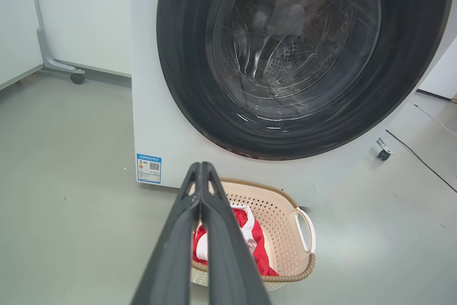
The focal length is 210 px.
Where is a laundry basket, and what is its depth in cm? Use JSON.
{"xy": [275, 209], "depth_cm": 55.3}
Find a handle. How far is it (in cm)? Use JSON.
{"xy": [299, 211], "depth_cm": 49.9}
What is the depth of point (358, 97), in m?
0.416
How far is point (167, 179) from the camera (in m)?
0.622
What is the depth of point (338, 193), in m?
0.848
